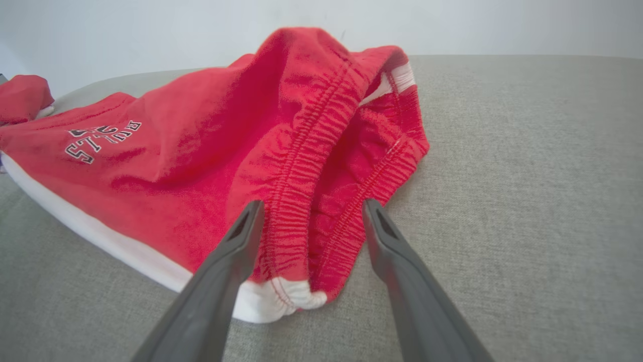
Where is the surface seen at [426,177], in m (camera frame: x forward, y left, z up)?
(0.162, -0.067, 0.015)

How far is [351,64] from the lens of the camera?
5.10 inches

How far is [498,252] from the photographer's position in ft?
0.409

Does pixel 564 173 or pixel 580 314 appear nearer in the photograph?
pixel 580 314

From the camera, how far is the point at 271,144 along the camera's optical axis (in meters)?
0.130

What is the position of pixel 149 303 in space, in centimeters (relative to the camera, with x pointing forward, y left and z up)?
(13.5, 9.7, -5.7)

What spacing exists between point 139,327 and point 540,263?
208 millimetres

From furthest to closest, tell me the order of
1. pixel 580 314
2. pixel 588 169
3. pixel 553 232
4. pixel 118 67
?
1. pixel 118 67
2. pixel 588 169
3. pixel 553 232
4. pixel 580 314

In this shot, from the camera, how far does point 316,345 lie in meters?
0.112

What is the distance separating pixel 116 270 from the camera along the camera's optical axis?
0.497 ft

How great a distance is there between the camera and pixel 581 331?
0.099m

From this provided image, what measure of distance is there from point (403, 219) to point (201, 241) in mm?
123

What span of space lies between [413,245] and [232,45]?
66.2cm

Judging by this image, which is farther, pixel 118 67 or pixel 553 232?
pixel 118 67

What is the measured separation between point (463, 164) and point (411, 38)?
45.7cm

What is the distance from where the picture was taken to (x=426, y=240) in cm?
13.4

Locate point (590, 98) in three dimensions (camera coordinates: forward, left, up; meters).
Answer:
(0.207, -0.237, 0.091)

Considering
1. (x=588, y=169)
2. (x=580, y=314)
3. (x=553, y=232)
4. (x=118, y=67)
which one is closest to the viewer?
(x=580, y=314)

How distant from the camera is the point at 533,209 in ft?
0.451

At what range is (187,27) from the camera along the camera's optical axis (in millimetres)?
582

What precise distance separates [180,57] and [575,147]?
2.638 feet

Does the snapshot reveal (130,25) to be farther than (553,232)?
Yes

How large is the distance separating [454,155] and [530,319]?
0.352 feet
